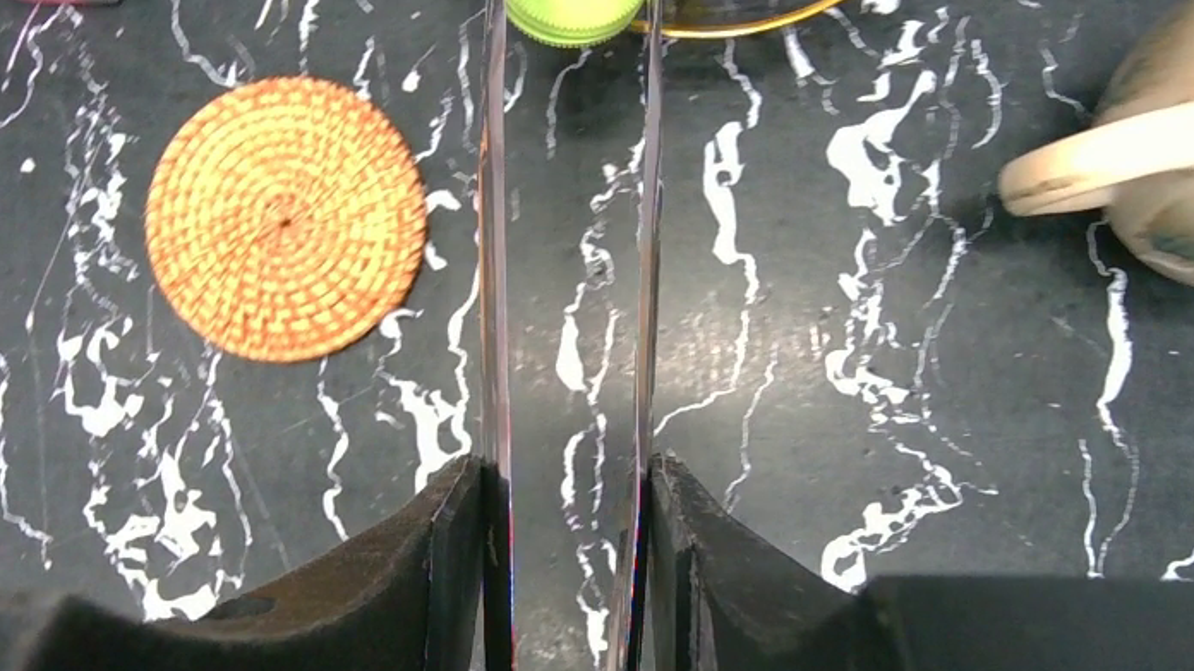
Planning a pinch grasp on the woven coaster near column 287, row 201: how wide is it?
4.2 inches

